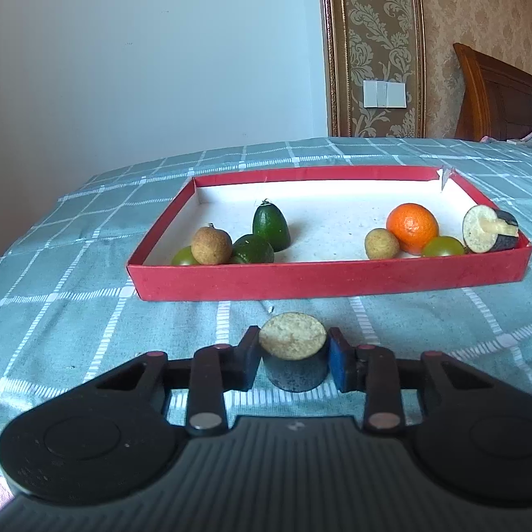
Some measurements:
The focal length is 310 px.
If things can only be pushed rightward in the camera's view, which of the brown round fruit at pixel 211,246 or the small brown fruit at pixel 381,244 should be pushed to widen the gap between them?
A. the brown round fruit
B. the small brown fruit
B
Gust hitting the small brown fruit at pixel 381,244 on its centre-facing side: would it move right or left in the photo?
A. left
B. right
B
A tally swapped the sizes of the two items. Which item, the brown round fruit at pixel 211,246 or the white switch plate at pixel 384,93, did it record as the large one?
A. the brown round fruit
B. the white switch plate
A
